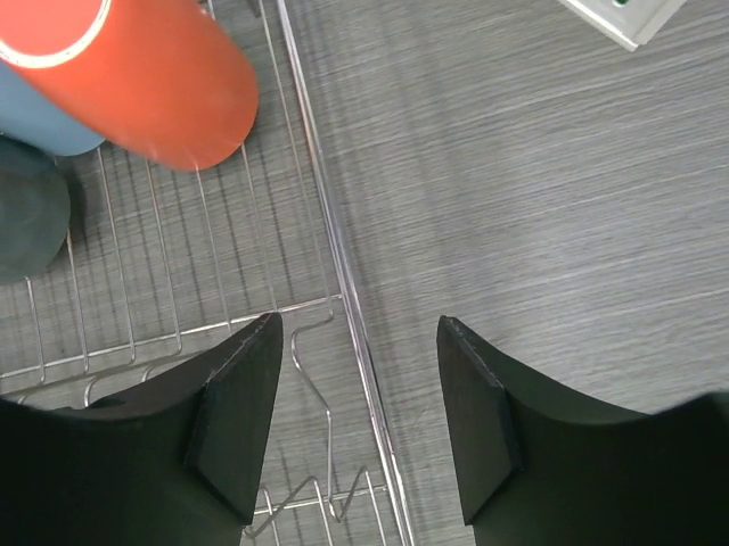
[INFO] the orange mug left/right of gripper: left
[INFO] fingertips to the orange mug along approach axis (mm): 87
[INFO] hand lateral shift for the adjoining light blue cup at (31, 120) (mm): 161 left
